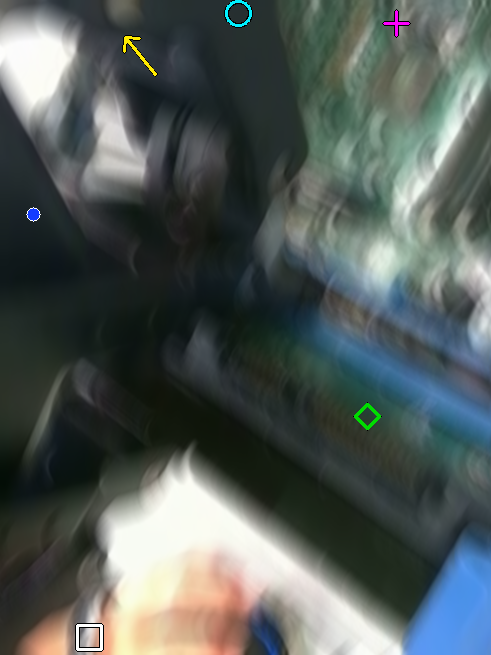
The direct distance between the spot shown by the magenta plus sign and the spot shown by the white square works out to 49.7 cm.
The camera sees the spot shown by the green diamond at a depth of 11.5 cm.
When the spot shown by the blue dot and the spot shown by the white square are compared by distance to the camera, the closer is the spot shown by the blue dot.
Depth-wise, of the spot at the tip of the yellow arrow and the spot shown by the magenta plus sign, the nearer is the spot at the tip of the yellow arrow.
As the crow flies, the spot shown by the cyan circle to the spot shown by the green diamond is 6.9 cm.
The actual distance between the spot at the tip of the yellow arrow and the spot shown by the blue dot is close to 2.2 cm.
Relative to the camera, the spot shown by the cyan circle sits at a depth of 8.2 cm.
